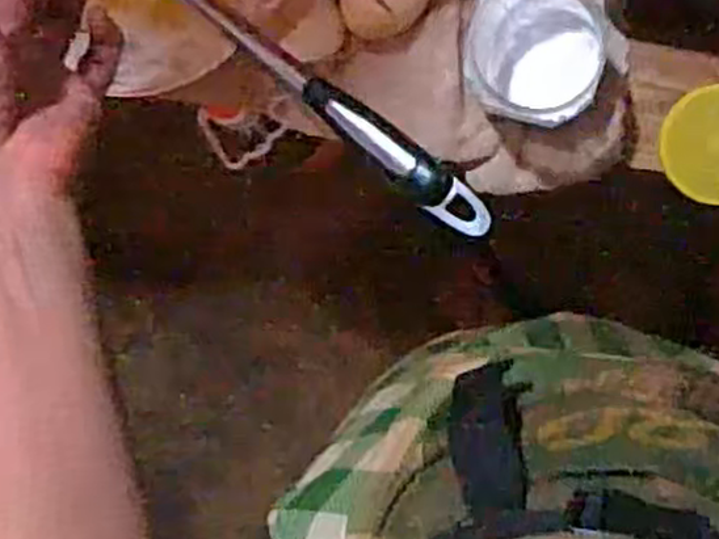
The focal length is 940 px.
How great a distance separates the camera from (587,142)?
550mm

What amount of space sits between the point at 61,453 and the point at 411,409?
0.186 meters

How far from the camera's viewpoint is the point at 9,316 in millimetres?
374

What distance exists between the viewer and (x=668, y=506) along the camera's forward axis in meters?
0.383

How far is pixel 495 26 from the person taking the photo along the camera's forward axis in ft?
1.690

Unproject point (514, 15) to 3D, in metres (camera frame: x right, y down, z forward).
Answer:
(0.086, -0.139, 0.509)

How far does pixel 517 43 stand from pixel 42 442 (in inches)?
12.23

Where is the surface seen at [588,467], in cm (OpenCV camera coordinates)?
(10.1, 8.8, 40.4)

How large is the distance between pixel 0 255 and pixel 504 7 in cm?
28.6

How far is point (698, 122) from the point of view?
1.736 ft

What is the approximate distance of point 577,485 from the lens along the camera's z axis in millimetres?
401

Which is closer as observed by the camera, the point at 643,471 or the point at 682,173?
the point at 643,471

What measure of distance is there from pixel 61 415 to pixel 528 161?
306mm

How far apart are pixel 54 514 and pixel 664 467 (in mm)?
248

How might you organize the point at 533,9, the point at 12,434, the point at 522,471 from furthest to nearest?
the point at 533,9 → the point at 522,471 → the point at 12,434

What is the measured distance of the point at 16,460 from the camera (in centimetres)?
37.8

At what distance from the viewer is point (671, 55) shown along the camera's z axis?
1.770ft

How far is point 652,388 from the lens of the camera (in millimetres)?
477

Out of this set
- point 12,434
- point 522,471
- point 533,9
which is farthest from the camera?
point 533,9

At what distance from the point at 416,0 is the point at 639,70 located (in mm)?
138

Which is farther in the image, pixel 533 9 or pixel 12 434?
pixel 533 9

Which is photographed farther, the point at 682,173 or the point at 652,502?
the point at 682,173

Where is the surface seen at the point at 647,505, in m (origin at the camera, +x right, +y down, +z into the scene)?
(0.122, 0.101, 0.385)
